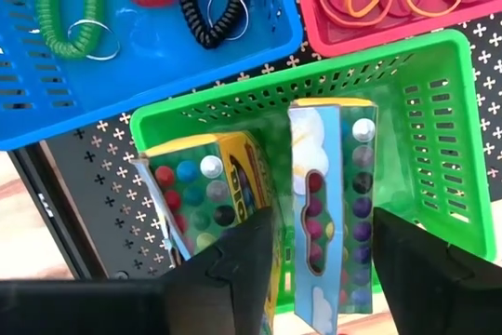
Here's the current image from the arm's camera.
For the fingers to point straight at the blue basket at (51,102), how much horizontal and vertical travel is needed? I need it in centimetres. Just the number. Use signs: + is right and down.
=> -14.9, -3.4
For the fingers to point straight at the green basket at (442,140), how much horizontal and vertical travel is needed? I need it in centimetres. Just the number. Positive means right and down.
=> +6.2, -1.9
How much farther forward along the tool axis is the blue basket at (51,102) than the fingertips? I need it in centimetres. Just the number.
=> 7.5
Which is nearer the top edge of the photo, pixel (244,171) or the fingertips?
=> pixel (244,171)
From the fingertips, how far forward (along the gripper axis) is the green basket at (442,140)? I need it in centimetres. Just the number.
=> 4.9
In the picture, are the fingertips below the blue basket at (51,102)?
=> yes
